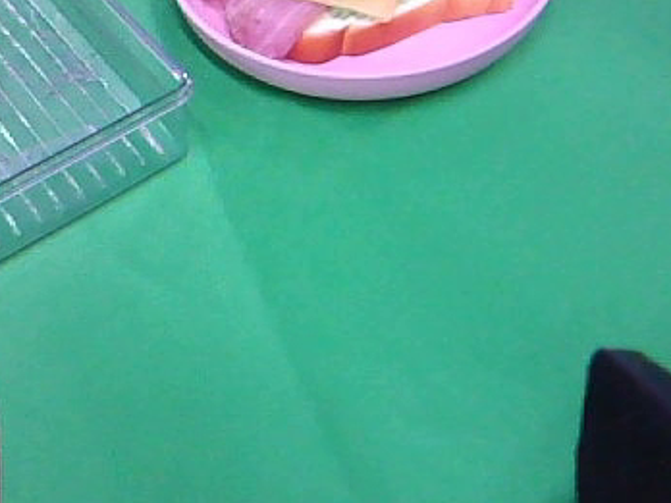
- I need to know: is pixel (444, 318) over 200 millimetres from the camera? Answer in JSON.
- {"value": true}
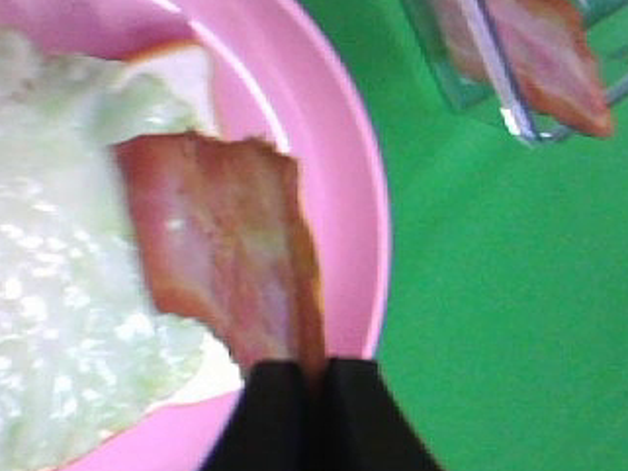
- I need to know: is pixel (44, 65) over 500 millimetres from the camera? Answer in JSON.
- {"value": false}
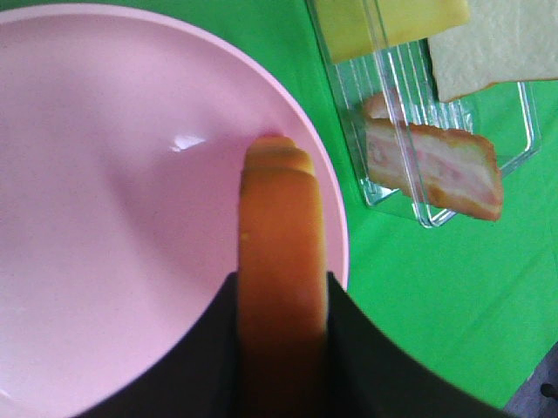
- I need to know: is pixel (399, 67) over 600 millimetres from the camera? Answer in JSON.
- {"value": false}
